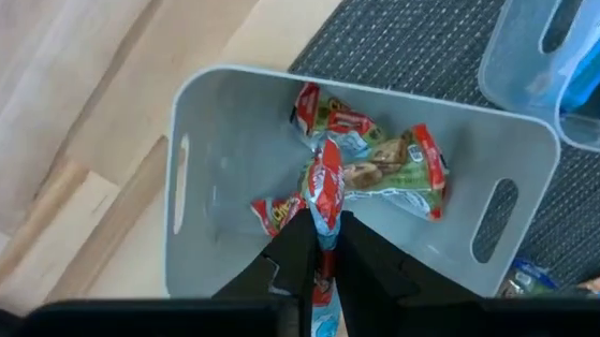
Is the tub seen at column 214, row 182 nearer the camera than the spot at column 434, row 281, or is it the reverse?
That's the spot at column 434, row 281.
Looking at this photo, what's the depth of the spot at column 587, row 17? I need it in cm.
20.9 centimetres from the camera.
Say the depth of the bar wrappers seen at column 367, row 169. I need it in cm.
Around 21.5 centimetres.
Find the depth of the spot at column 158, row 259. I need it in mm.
About 268 millimetres.
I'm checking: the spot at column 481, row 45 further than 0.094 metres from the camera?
Yes.
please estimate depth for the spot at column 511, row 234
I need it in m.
The camera is 0.202 metres from the spot at column 511, row 234.
